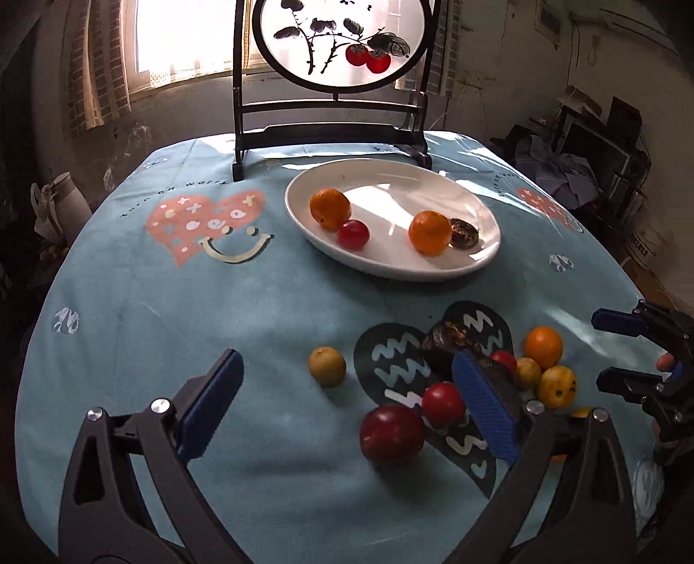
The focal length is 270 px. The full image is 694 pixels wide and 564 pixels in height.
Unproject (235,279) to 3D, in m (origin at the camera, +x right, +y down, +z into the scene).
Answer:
(-0.103, -0.002, 0.230)

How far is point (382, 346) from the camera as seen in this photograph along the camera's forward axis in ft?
0.659

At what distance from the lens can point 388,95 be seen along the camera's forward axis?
0.926 meters

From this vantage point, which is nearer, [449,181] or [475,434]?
[475,434]

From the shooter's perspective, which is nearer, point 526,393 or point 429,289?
point 526,393

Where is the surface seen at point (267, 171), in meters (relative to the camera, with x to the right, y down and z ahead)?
(-0.127, -0.176, 0.387)

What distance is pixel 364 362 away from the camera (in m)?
0.191

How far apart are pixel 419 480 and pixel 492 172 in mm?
556

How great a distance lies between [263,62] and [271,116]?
23.6 centimetres

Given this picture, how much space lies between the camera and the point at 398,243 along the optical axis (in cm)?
28.0

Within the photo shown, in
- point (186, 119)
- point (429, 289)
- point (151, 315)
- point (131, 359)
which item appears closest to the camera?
point (131, 359)

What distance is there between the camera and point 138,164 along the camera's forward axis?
0.694 meters

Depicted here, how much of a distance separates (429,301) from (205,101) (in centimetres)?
106.5

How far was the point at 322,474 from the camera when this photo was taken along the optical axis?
0.132m

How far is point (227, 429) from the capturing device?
0.142 metres

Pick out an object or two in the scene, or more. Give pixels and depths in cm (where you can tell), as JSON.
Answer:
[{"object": "light blue printed cloth", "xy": [173, 282], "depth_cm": 21.3}, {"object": "white plate", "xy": [478, 204], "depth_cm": 32.0}, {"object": "large red fruit", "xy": [392, 432], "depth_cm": 12.6}, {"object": "small red fruit", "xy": [352, 235], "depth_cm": 25.0}, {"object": "dark fruit", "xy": [465, 233], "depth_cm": 26.9}, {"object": "round painted screen", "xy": [338, 43]}]

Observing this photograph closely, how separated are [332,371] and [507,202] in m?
0.406

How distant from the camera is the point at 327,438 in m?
0.149
